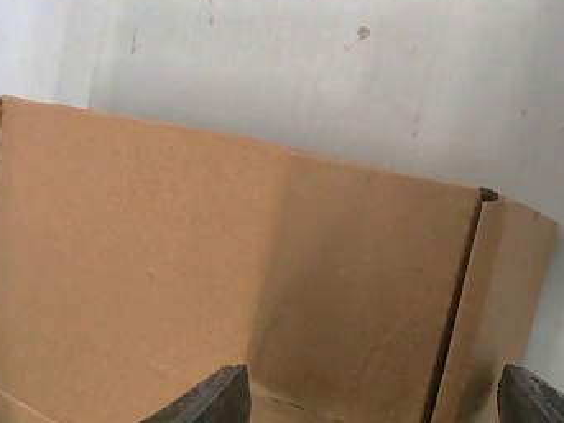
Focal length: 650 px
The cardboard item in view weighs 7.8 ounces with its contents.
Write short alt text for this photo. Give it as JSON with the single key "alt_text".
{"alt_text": "A brown cardboard box on a pale, marked surface, with dark gripper fingers at the bottom edge"}

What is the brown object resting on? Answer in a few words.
A pale, marked surface

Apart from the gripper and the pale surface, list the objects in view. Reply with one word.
Box

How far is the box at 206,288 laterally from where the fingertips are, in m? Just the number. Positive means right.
-0.043

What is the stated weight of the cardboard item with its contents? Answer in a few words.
7.8 ounces

